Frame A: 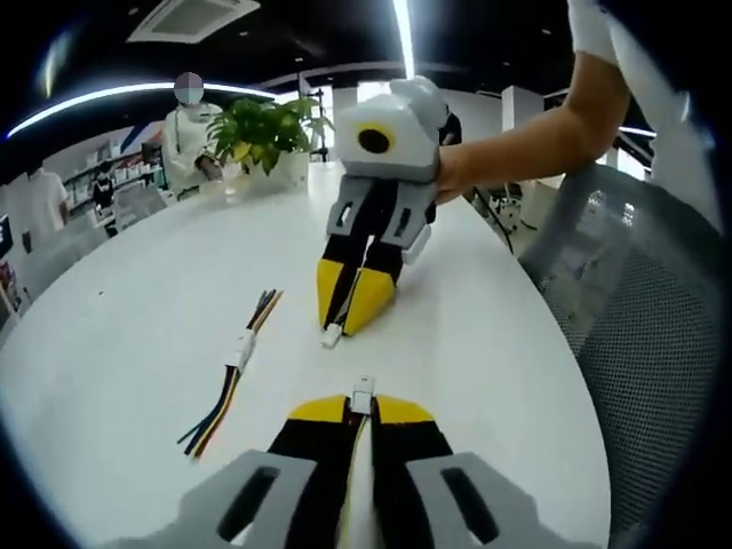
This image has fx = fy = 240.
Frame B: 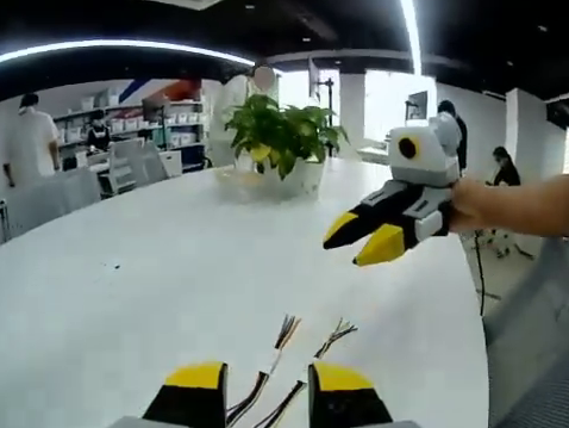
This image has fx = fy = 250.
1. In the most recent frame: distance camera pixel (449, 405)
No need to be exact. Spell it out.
one hundred fifty-five millimetres
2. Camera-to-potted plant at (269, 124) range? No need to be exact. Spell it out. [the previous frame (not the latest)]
five hundred seventeen millimetres
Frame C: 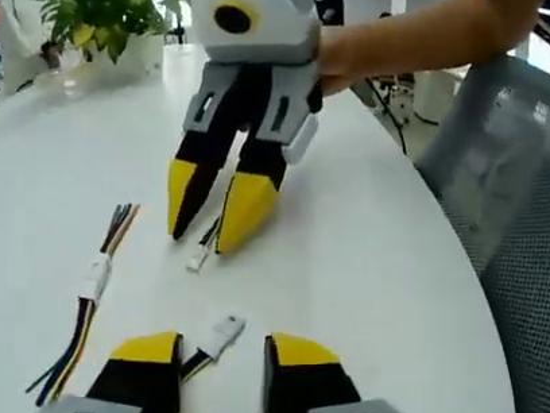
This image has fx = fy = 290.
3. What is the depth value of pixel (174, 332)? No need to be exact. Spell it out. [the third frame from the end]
one hundred sixty-two millimetres
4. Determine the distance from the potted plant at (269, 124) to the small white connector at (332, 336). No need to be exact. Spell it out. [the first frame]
six hundred thirty-seven millimetres
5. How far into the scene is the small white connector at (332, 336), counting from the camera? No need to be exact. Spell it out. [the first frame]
one hundred sixty millimetres
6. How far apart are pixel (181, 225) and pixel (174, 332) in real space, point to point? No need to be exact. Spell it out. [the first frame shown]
four hundred fifty-two millimetres
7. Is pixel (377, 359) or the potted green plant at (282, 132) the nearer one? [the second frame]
pixel (377, 359)
